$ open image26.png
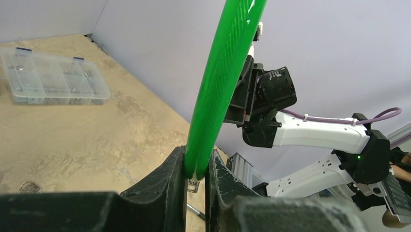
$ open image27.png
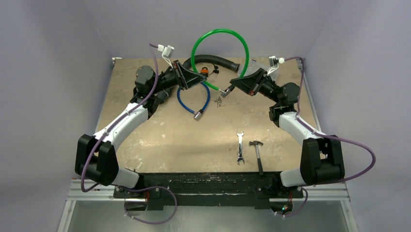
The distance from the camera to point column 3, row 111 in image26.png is 40.8 centimeters.
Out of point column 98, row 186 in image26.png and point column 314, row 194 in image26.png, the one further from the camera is point column 314, row 194 in image26.png.
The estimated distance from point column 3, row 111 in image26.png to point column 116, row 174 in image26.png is 25.1 centimeters.
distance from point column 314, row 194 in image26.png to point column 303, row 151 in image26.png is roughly 32.2 centimeters
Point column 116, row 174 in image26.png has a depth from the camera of 47.9 centimeters.
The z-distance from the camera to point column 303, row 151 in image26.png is 81.3 centimeters.
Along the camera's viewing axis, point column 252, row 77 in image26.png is 31.5 centimeters out.
